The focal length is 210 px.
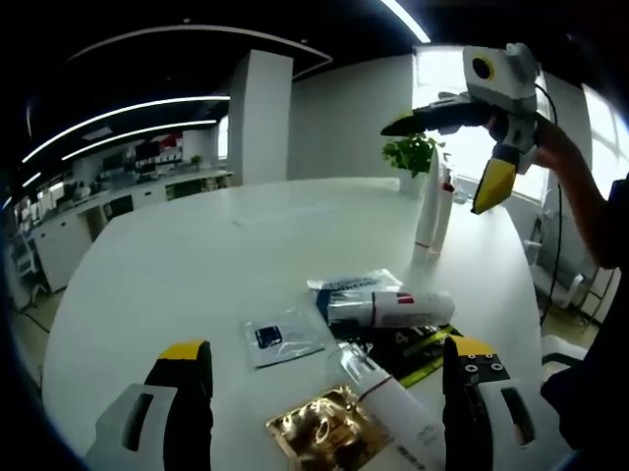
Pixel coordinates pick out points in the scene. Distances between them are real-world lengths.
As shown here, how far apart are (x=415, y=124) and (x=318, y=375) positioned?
267 mm

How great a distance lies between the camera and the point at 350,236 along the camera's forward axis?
15.75 inches

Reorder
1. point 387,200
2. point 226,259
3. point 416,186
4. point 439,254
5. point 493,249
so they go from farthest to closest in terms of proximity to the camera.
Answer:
point 416,186 → point 387,200 → point 493,249 → point 439,254 → point 226,259

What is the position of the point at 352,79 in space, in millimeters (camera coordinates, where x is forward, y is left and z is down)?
(2329, -415, -2446)

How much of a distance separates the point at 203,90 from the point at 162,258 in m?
4.529

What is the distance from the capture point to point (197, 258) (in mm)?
292

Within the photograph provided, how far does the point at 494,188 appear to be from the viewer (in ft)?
0.342

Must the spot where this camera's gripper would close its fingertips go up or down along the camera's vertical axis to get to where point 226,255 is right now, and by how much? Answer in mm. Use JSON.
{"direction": "up", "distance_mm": 35}

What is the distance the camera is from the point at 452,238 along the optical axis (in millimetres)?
429

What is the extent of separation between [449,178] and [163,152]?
512.0 cm

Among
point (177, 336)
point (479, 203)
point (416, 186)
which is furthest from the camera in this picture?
point (416, 186)

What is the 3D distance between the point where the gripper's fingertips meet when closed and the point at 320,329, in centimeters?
6.9

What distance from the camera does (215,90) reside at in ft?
9.507

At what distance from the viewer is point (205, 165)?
2.965 m

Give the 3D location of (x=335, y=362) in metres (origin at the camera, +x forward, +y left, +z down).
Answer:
(0.142, -0.009, 0.090)

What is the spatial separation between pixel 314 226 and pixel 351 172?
261.1cm

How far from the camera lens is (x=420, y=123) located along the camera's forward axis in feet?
0.614

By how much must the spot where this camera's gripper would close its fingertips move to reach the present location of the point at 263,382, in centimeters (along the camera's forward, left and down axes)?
(0.6, 4.4, 5.4)

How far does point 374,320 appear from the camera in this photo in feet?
0.567

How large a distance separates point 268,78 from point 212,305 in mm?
3282

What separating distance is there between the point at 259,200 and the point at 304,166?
2.960m

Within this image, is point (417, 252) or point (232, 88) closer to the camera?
point (417, 252)

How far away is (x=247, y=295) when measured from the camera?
224mm

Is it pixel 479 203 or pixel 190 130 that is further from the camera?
pixel 190 130

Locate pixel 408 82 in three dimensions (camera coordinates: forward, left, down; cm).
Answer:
(186.2, -106.2, -205.6)

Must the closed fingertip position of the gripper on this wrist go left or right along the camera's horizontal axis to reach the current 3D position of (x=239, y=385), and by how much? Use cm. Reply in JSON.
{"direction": "left", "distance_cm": 6.2}

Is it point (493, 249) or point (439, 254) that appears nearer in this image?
point (439, 254)
